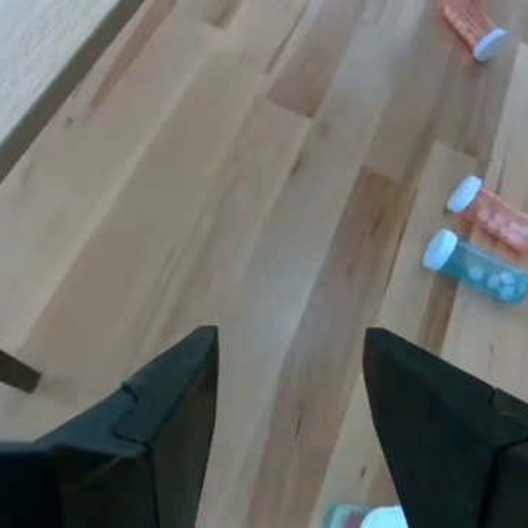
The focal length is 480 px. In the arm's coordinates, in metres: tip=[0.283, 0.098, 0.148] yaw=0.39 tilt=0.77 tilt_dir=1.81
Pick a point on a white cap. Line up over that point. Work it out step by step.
White cap: pixel (440, 248)
Going straight down, the gripper lands at: (234, 423)
Offset right in the image ≈ 0.126 m
Offset up in the image ≈ 0.103 m
Image right, in the arm's axes = (cos(yaw), sin(yaw)) = (cos(0.39), sin(0.39)) = (0.925, 0.380)
Image up, in the arm's axes = (-sin(yaw), cos(yaw)) = (-0.380, 0.925)
Move = offset right × image right + offset up × image up = 0.126 × (0.925, 0.380) + 0.103 × (-0.380, 0.925) = (0.077, 0.143) m
New position = tip + move = (0.283, 0.098) + (0.077, 0.143) = (0.360, 0.241) m
Length of the move = √(0.077² + 0.143²) = 0.162 m
Already lined up (within 0.02 m)? 0.162 ≥ 0.02, so no
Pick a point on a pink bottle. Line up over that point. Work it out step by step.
Pink bottle: pixel (474, 203)
Going straight down, the gripper lands at: (234, 423)
Offset right in the image ≈ 0.160 m
Offset up in the image ≈ 0.143 m
Image right, in the arm's axes = (cos(yaw), sin(yaw)) = (cos(0.39), sin(0.39)) = (0.925, 0.380)
Image up, in the arm's axes = (-sin(yaw), cos(yaw)) = (-0.380, 0.925)
Move = offset right × image right + offset up × image up = 0.160 × (0.925, 0.380) + 0.143 × (-0.380, 0.925) = (0.094, 0.193) m
New position = tip + move = (0.283, 0.098) + (0.094, 0.193) = (0.377, 0.291) m
Length of the move = √(0.094² + 0.193²) = 0.215 m
Already lined up (within 0.02 m)? 0.215 ≥ 0.02, so no
